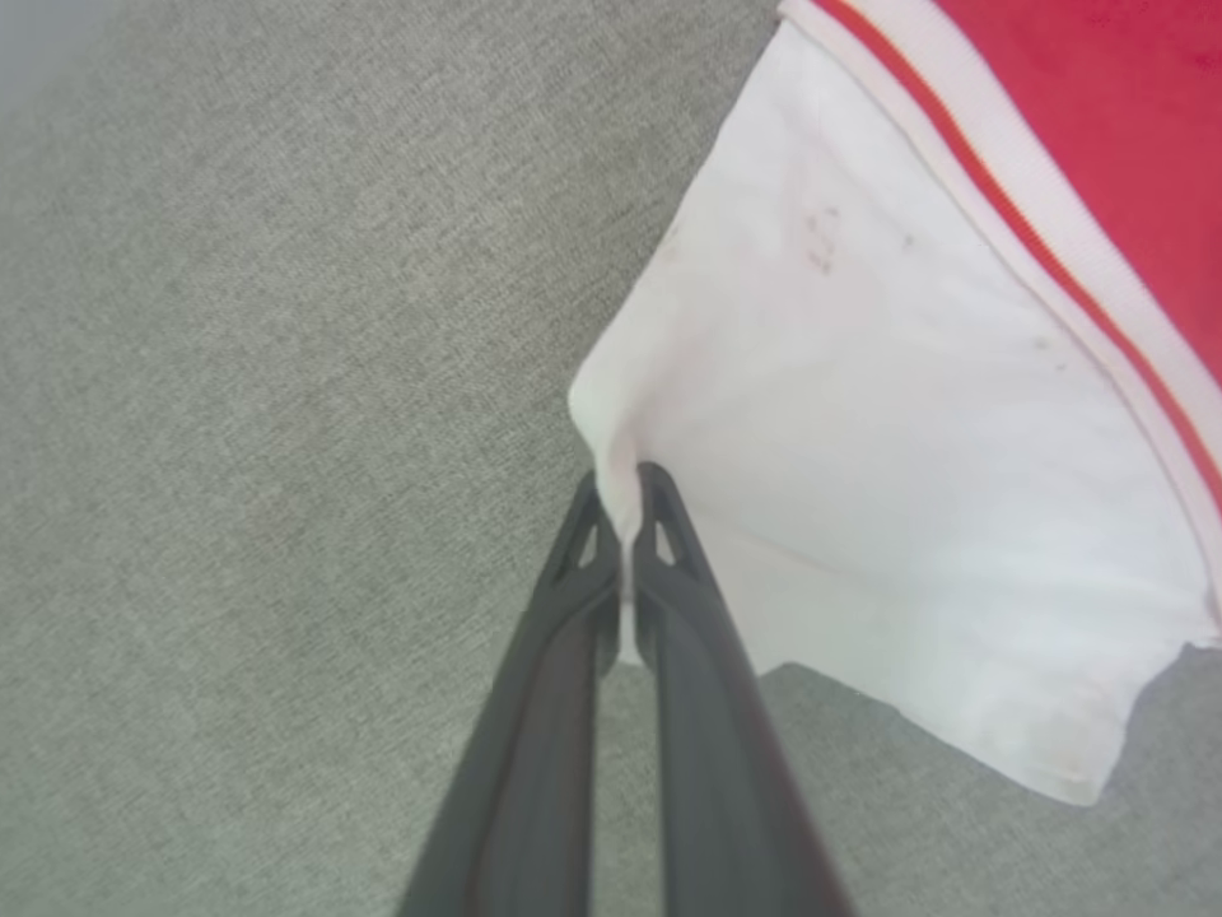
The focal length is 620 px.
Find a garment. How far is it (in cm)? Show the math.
Location: (997, 498)
Edges: (913, 720), (1211, 187)
Size in the image = √((1211 - 913)² + (720 - 187)²) = 611 px
Real size ≈ 12.6 cm
Depth = focal length · real size / size in the image = 620 · 12.6 / 611 = 12.8 cm
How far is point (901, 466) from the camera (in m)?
0.126
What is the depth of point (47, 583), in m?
0.156
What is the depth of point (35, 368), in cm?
15.9
